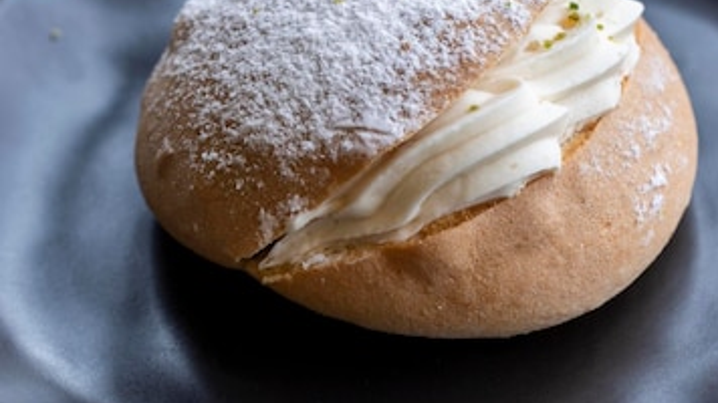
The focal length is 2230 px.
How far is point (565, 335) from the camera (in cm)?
38.8
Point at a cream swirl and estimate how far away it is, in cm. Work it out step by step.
Position in the image: (487, 125)
Edge pixels: (261, 266), (640, 9)
Span in pixels = sqrt((640 - 261)^2 + (266 - 9)^2) = 458 px
Real span: about 7.8 cm
Distance = focal length * real span / span in pixels = 2230 * 7.8 / 458 = 38.0 cm
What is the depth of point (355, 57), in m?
0.381
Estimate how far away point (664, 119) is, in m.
0.399
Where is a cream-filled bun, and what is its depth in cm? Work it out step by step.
Position in the image: (422, 119)
Edge pixels: (144, 99), (696, 144)
Span in pixels = sqrt((696 - 144)^2 + (144 - 99)^2) = 554 px
Real span: about 9.6 cm
Distance = focal length * real span / span in pixels = 2230 * 9.6 / 554 = 38.6 cm
